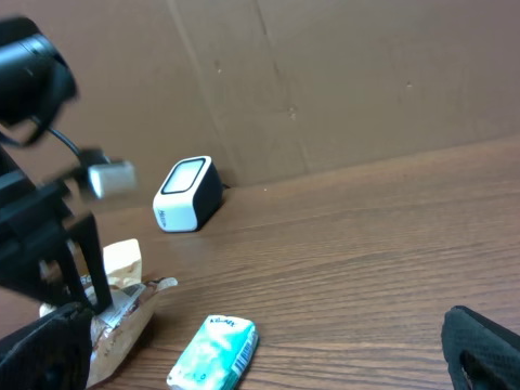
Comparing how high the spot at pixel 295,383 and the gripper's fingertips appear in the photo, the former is lower.
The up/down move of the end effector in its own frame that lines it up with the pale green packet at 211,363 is 18 centimetres down.
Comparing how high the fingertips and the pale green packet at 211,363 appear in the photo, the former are higher.
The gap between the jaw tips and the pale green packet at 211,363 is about 23 centimetres.
